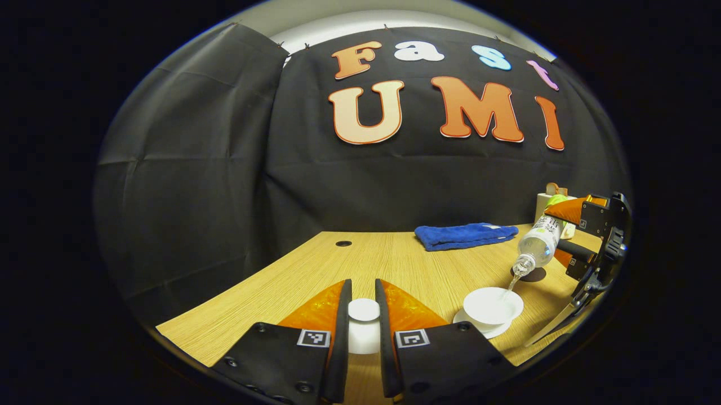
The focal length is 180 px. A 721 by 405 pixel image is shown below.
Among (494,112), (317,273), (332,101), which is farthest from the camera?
(332,101)

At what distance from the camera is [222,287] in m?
0.430

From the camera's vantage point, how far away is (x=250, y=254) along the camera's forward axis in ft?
1.928

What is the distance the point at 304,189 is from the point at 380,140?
0.408 m

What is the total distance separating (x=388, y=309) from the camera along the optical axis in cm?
10.0

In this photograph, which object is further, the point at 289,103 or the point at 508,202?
the point at 289,103

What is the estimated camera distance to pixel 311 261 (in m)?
0.469

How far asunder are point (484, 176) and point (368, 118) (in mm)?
542

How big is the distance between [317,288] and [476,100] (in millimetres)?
884

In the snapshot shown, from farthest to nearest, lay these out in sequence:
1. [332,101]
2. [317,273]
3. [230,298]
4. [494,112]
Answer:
[332,101]
[494,112]
[317,273]
[230,298]

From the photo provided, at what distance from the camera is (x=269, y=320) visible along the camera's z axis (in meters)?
0.204

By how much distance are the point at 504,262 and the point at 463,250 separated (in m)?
0.152

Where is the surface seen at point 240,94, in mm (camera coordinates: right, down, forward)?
(-522, -547, 505)

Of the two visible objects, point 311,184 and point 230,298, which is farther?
point 311,184

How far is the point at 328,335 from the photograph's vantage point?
0.065 metres

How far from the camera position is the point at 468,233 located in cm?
54.1

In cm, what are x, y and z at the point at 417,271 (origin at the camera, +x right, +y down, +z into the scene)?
(13.9, 18.5, 40.1)

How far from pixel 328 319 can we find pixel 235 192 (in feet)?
2.129

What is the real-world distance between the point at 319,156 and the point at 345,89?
0.391 m

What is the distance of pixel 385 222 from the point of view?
737mm

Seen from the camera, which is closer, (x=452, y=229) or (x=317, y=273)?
(x=317, y=273)

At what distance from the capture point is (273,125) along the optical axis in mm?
728

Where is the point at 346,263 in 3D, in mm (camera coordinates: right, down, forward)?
(-40, 181, 469)
